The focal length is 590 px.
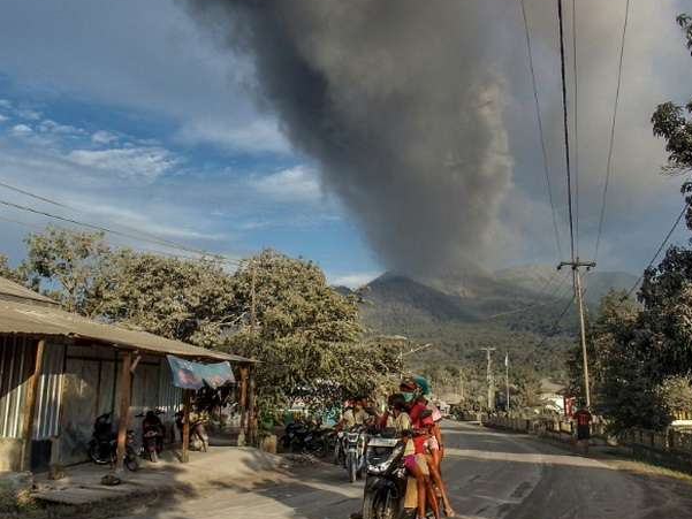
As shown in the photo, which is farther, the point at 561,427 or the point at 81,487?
the point at 561,427

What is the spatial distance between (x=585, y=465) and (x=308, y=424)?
9317 mm

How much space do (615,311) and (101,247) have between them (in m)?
30.9

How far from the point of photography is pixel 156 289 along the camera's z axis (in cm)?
3215

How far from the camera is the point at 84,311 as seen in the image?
104ft

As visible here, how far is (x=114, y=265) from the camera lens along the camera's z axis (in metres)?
32.5

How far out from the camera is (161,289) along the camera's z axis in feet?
106

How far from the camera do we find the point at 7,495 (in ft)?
30.7

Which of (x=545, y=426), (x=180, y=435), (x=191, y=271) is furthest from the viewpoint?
(x=545, y=426)

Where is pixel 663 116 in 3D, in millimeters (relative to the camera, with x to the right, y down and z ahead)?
(7744, -3478, 14026)

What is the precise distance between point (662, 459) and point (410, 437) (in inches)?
603

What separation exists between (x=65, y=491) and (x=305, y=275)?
2325cm

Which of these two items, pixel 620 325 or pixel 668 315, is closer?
pixel 668 315

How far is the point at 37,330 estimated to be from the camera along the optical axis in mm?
10600

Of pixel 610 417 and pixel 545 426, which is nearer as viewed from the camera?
pixel 610 417

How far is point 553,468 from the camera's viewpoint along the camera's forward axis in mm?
15956

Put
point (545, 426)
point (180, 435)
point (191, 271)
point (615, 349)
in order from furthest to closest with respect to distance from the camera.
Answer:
point (545, 426)
point (191, 271)
point (615, 349)
point (180, 435)

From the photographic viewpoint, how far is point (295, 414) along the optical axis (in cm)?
2768

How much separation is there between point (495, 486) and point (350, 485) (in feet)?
9.68

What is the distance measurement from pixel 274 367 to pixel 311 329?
1.87 m

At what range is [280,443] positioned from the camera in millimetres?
19689

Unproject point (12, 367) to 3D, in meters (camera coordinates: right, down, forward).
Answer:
(-7.09, 2.30, 12.79)

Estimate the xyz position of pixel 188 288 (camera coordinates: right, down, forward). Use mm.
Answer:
(-8622, 1570, 32522)
